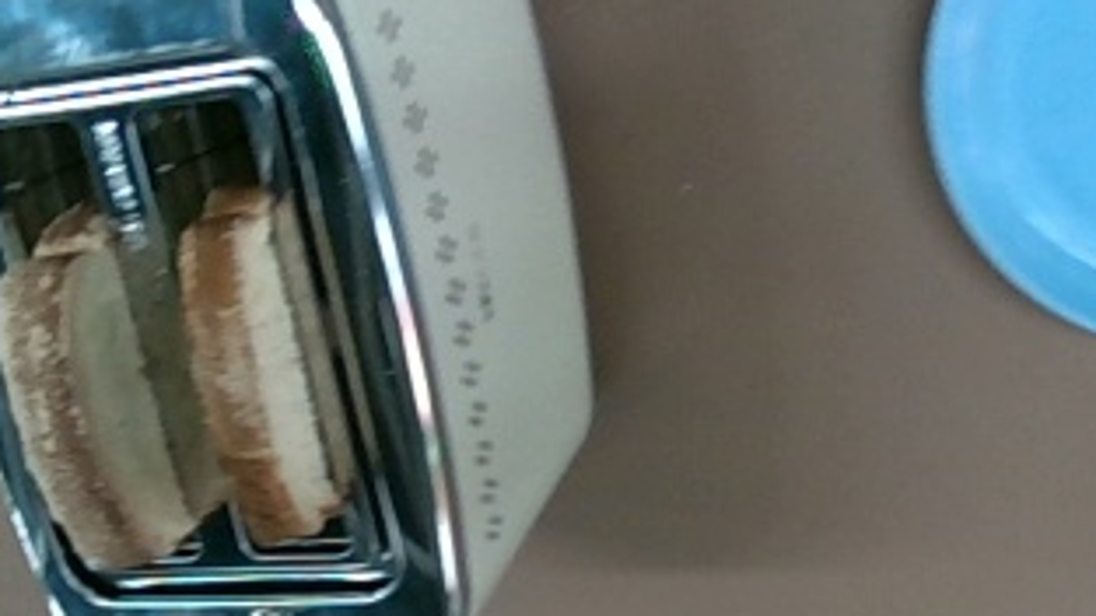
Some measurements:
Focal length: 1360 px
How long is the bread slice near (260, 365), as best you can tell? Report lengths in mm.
98

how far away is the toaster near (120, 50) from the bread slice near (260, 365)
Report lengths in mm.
94

